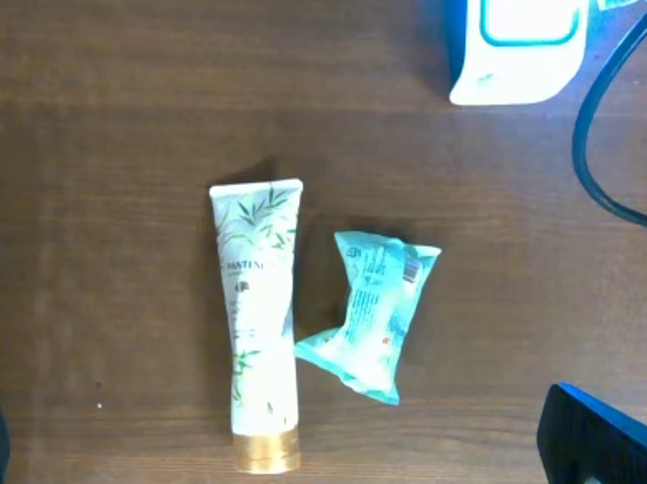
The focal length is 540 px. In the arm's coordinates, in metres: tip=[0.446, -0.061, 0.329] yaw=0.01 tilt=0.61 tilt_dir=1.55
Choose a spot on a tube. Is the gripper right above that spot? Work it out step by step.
Tube: pixel (255, 208)
Going straight down, the gripper lands at: (266, 335)
Offset right in the image ≈ -0.010 m
Offset up in the image ≈ 0.094 m
Image right, in the arm's axes = (cos(yaw), sin(yaw)) = (cos(0.01), sin(0.01)) = (1.000, 0.010)
Image up, in the arm's axes = (-sin(yaw), cos(yaw)) = (-0.010, 1.000)
Move = offset right × image right + offset up × image up = -0.010 × (1.000, 0.010) + 0.094 × (-0.010, 1.000) = (-0.011, 0.094) m
New position = tip + move = (0.446, -0.061) + (-0.011, 0.094) = (0.435, 0.033) m
Distance to move = √((-0.011)² + 0.094²) = 0.095 m
Lined up (within 0.02 m)? 0.095 ≥ 0.02, so no
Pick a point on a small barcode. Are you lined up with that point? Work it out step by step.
Small barcode: pixel (411, 273)
Going straight down, the gripper lands at: (266, 335)
Offset right in the image ≈ 0.105 m
Offset up in the image ≈ 0.046 m
Image right, in the arm's axes = (cos(yaw), sin(yaw)) = (cos(0.01), sin(0.01)) = (1.000, 0.010)
Image up, in the arm's axes = (-sin(yaw), cos(yaw)) = (-0.010, 1.000)
Move = offset right × image right + offset up × image up = 0.105 × (1.000, 0.010) + 0.046 × (-0.010, 1.000) = (0.105, 0.047) m
New position = tip + move = (0.446, -0.061) + (0.105, 0.047) = (0.551, -0.014) m
Distance to move = √(0.105² + 0.047²) = 0.115 m
Lined up (within 0.02 m)? 0.115 ≥ 0.02, so no
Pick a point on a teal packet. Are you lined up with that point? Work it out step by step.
Teal packet: pixel (355, 350)
Going straight down, the gripper lands at: (266, 335)
Offset right in the image ≈ 0.062 m
Offset up in the image ≈ -0.009 m
Image right, in the arm's axes = (cos(yaw), sin(yaw)) = (cos(0.01), sin(0.01)) = (1.000, 0.010)
Image up, in the arm's axes = (-sin(yaw), cos(yaw)) = (-0.010, 1.000)
Move = offset right × image right + offset up × image up = 0.062 × (1.000, 0.010) + (-0.009) × (-0.010, 1.000) = (0.062, -0.008) m
New position = tip + move = (0.446, -0.061) + (0.062, -0.008) = (0.508, -0.069) m
Distance to move = √(0.062² + (-0.008)²) = 0.063 m
Lined up (within 0.02 m)? 0.063 ≥ 0.02, so no
